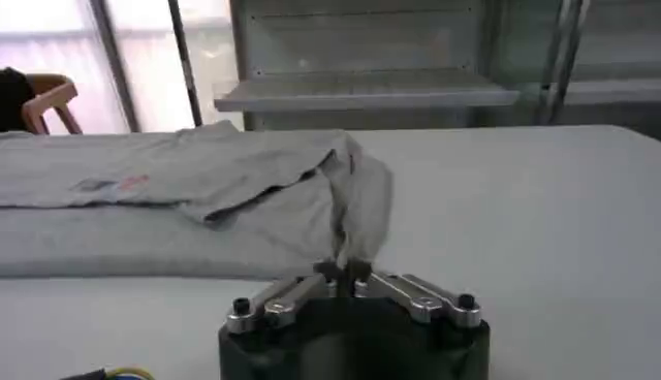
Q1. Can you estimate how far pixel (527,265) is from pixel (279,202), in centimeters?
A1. roughly 20.5 cm

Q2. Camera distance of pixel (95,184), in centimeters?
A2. roughly 37.0 cm

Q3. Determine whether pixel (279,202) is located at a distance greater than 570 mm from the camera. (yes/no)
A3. no

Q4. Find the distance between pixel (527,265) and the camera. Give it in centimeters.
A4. roughly 23.4 cm

